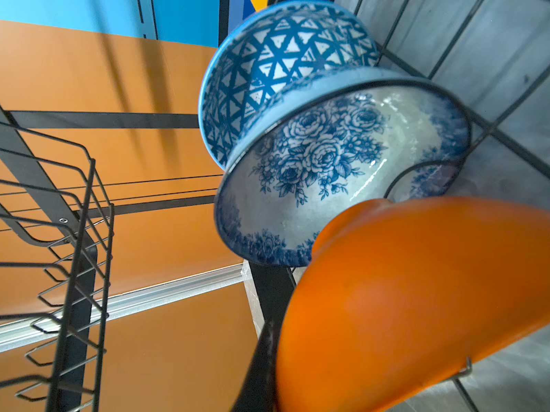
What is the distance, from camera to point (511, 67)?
9.3 cm

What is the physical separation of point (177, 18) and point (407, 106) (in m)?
0.257

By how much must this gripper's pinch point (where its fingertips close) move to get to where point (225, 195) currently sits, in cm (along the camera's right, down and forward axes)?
(-2.5, -5.2, 0.5)

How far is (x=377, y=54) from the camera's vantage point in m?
0.126

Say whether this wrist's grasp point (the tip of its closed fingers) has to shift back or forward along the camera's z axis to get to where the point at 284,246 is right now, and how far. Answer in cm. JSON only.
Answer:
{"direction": "forward", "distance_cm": 5.7}

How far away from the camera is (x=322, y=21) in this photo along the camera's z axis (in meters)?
0.113

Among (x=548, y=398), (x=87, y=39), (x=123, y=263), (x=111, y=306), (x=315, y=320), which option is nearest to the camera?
(x=315, y=320)

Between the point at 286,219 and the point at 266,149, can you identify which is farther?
the point at 286,219

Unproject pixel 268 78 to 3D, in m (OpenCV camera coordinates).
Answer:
(-0.003, -0.067, 0.128)

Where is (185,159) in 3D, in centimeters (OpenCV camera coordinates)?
(-14.5, -7.2, 38.3)

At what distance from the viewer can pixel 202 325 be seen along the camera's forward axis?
67.3cm

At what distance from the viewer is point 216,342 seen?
0.657 m

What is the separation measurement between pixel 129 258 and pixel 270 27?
1.877ft

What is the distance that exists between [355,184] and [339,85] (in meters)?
0.096

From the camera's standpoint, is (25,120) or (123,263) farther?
(123,263)

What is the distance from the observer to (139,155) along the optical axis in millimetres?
353

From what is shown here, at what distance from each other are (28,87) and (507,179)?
40.6 cm

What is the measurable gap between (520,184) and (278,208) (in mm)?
121

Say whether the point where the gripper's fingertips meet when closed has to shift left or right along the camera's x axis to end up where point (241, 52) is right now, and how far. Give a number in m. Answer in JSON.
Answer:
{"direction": "left", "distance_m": 0.021}

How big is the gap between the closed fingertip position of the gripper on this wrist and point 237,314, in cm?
67.5

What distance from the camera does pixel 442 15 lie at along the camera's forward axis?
4.50 inches

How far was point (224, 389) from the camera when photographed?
60.1 cm

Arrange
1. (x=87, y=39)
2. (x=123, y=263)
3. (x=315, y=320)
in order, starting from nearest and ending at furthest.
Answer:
(x=315, y=320) < (x=87, y=39) < (x=123, y=263)

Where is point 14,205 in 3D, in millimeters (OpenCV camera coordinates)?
(-372, -1, 351)

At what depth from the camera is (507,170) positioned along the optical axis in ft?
0.328

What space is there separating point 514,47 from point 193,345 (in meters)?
0.759
